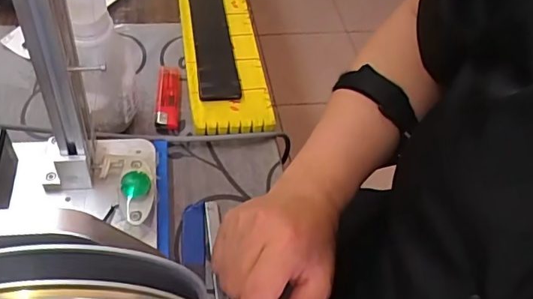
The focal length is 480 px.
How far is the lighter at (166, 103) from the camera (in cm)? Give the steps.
Endpoints: (169, 66), (166, 132)
True size ≈ 6.7 cm
Size in the image = √((169 - 166)² + (132 - 66)²) = 66 px
Distance from the camera = focal length × true size / size in the image = 480 × 6.7 / 66 = 48.7 cm
